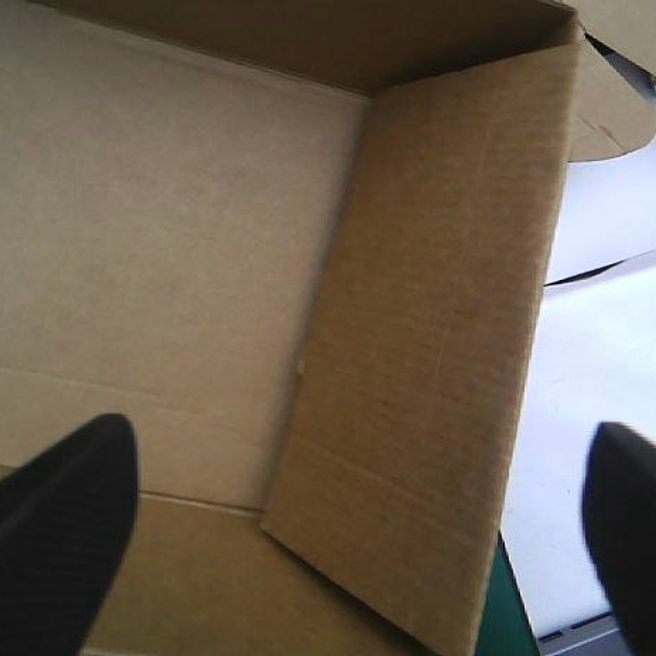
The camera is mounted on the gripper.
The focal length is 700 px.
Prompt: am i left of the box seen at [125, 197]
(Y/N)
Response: N

